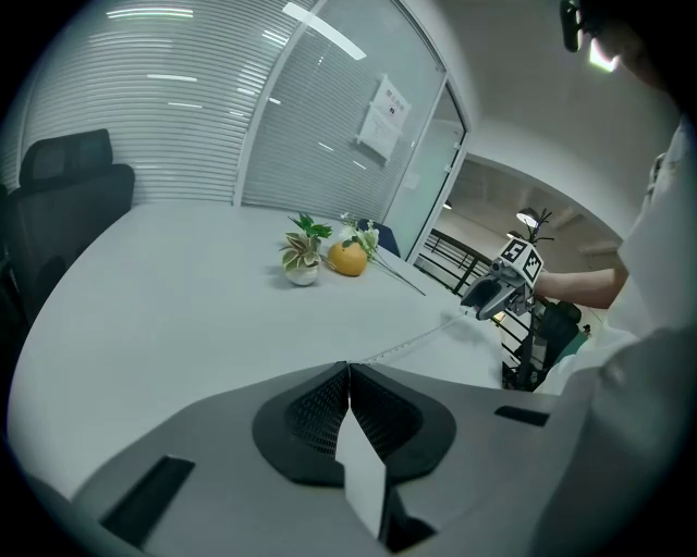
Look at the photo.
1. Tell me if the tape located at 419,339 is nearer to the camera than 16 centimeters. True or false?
false
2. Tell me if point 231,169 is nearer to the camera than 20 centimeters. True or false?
false
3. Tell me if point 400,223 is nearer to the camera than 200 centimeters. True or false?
true
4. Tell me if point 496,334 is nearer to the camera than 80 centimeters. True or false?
true
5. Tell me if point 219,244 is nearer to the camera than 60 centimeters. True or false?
true
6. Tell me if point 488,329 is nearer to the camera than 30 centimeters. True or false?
false
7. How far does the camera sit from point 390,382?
approximately 8 centimeters
